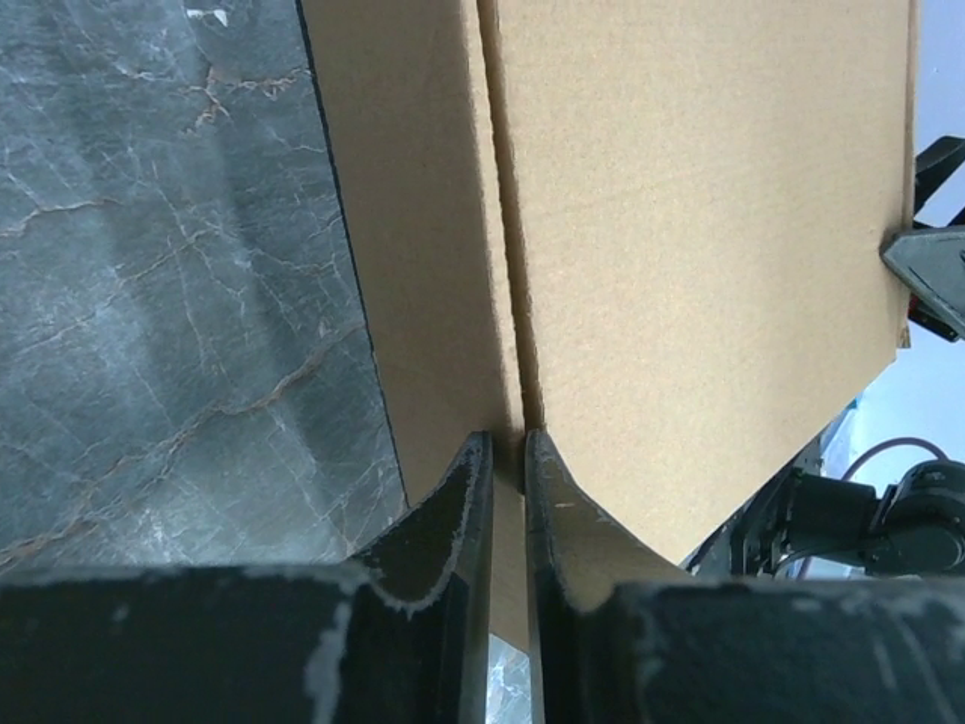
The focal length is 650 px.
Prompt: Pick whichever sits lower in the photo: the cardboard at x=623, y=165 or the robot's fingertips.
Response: the robot's fingertips

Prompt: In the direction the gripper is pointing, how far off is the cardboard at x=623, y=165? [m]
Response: 0.053

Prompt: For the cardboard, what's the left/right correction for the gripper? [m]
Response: right 0.028

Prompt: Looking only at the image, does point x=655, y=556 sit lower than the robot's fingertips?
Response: yes

